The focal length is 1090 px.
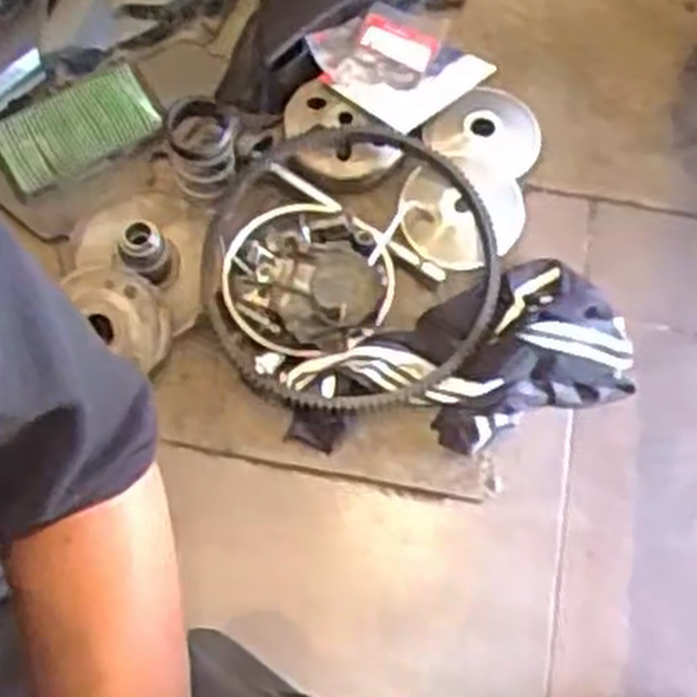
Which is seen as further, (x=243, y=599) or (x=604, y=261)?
(x=604, y=261)

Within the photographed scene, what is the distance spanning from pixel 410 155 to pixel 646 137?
0.876 feet

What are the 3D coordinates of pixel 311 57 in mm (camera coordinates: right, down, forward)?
(-37, -293, 1079)

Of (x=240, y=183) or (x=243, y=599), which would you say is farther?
(x=240, y=183)

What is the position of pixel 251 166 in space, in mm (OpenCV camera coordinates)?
(-94, -175, 1038)

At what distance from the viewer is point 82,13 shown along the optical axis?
1124 mm

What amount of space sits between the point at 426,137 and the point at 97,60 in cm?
36.3

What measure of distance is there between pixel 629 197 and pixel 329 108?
0.318m

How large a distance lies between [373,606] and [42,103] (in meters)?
0.612

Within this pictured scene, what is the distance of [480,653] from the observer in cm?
89.3

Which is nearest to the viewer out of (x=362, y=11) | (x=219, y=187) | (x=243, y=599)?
(x=243, y=599)

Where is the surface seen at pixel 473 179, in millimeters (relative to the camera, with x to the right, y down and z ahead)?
(122, -166, 1063)

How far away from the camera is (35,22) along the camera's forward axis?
112.9 cm

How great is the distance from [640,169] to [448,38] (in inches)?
10.36

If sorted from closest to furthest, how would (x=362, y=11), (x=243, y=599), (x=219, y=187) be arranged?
(x=243, y=599)
(x=219, y=187)
(x=362, y=11)

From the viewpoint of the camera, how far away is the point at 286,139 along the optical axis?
3.531ft

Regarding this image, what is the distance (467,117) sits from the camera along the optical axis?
3.585 ft

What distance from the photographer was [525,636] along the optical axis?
2.972ft

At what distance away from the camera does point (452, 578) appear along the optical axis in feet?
3.023

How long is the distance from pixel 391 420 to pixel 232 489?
153mm

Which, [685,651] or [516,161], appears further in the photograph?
[516,161]

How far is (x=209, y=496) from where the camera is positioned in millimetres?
949

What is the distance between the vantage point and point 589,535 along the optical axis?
96.1cm
